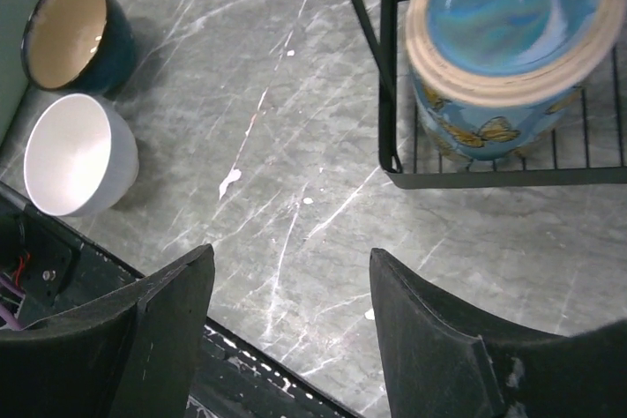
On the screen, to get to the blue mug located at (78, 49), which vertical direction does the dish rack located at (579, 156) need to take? Up
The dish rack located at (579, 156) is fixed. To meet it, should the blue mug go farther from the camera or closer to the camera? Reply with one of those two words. Closer
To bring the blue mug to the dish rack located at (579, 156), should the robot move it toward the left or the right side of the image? Right
